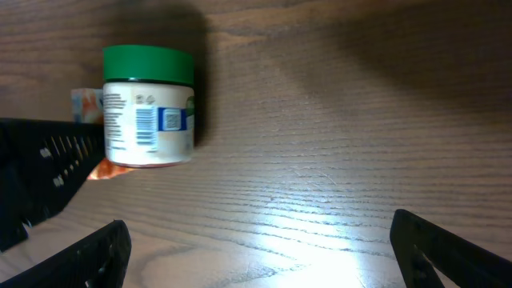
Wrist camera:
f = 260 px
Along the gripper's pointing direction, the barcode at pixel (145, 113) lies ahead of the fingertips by 10 centimetres.
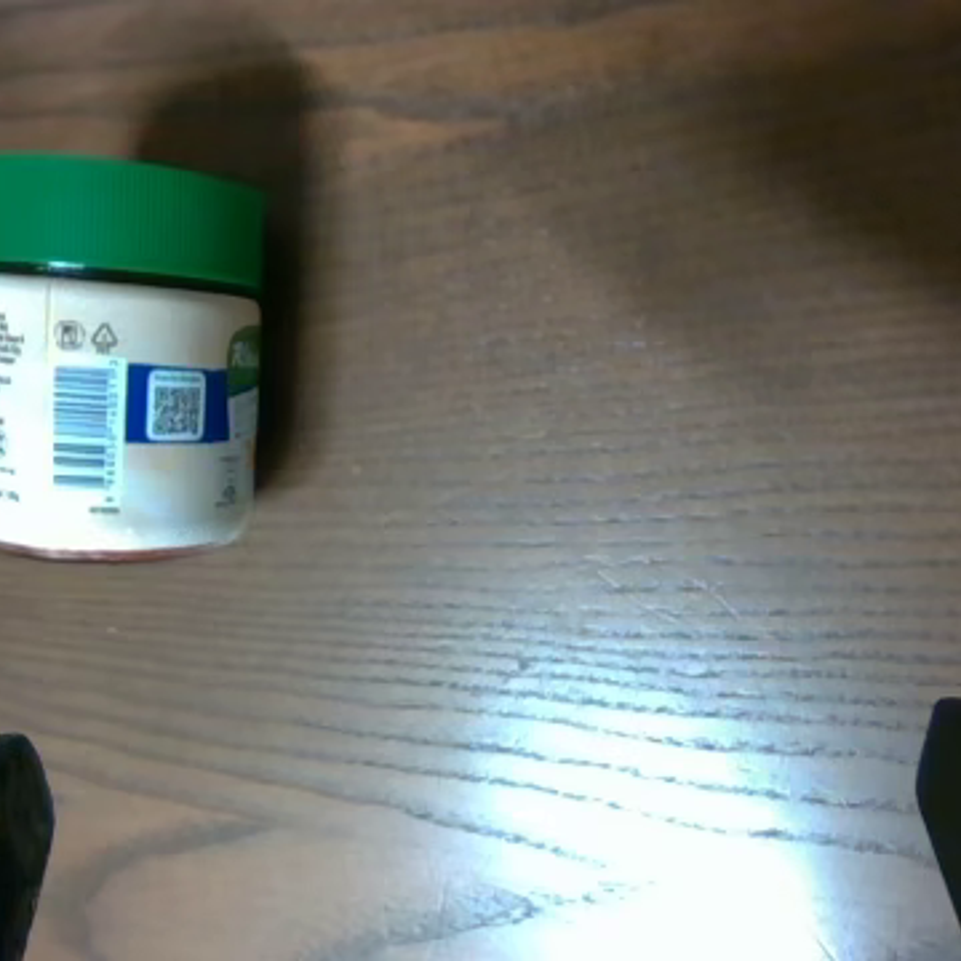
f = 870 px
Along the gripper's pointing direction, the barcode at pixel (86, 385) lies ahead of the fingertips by 10 centimetres.
